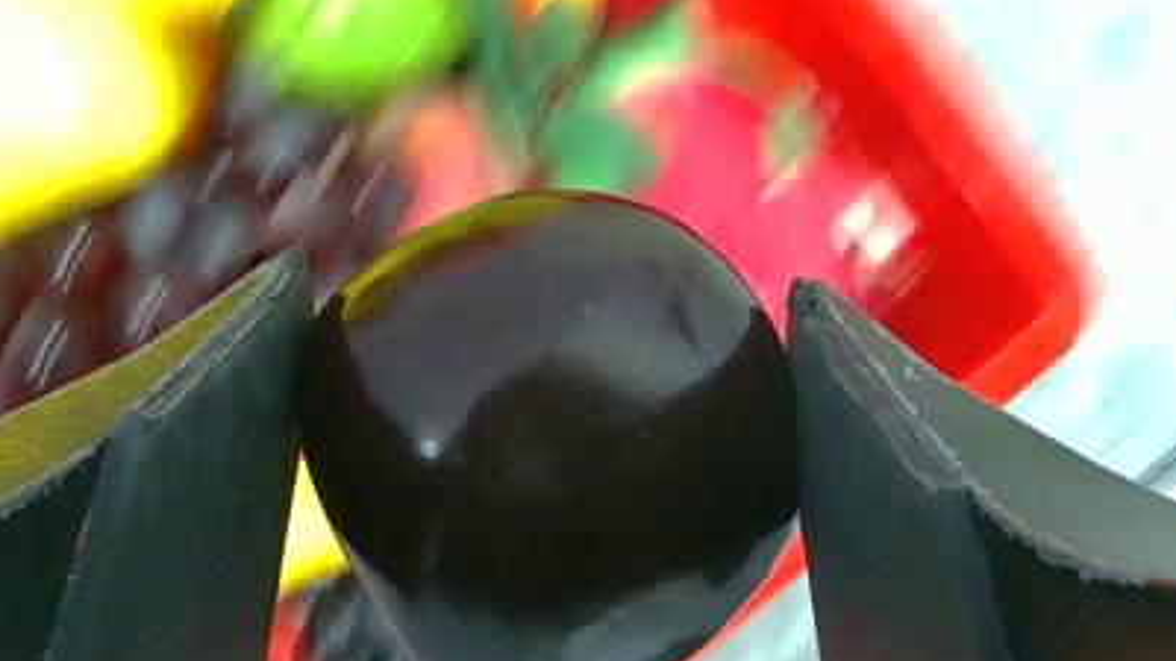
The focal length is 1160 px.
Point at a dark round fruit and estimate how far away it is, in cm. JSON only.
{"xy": [554, 433], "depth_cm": 12.2}
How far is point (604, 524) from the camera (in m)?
0.123
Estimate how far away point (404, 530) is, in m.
0.125
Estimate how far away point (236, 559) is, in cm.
11.1
